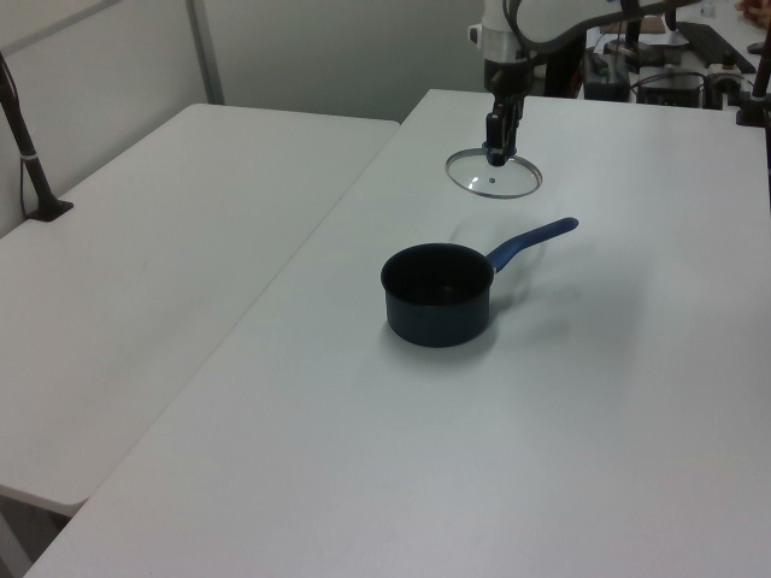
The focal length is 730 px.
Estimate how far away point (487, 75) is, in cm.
115.4
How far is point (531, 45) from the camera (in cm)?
99.6
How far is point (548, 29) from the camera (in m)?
0.96
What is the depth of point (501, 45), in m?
1.10
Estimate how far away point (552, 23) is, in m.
0.96
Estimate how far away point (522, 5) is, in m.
0.96
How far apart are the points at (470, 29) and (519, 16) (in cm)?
21.9
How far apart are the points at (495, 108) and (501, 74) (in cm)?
5.5
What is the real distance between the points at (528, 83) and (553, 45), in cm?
16.8
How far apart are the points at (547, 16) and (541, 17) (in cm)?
0.8
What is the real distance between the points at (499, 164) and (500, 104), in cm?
10.5
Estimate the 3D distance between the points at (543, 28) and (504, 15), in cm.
13.0
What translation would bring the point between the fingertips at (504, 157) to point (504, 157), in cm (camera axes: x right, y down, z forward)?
-0.6, 0.7, -3.9
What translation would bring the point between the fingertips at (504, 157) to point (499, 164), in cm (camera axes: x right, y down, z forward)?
-1.4, 1.8, -3.4
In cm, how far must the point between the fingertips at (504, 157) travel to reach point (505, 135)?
6.9
